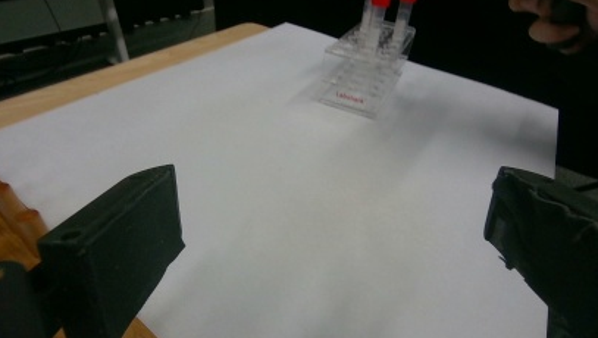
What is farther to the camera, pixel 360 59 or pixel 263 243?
pixel 360 59

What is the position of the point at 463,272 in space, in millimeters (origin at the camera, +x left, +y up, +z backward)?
(-127, -80, -244)

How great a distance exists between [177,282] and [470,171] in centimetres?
30.4

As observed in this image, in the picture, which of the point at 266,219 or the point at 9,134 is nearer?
the point at 266,219

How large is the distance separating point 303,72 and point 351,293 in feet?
1.158

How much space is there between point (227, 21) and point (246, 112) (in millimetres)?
1294

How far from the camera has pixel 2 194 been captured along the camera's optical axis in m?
0.177

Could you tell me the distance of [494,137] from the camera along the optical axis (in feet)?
1.292

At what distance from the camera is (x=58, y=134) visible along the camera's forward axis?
0.330 meters

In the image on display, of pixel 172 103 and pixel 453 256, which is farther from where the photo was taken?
pixel 172 103

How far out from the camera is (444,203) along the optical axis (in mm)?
300

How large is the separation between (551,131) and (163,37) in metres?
2.248

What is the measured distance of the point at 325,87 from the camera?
0.430m

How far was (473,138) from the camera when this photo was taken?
38.7 cm

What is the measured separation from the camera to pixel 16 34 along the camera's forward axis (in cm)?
135.0

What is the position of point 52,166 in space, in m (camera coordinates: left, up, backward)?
(0.227, 0.002, -0.294)

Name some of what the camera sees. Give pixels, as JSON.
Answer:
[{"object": "clear rack", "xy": [366, 78]}]

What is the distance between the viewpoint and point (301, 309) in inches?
8.49
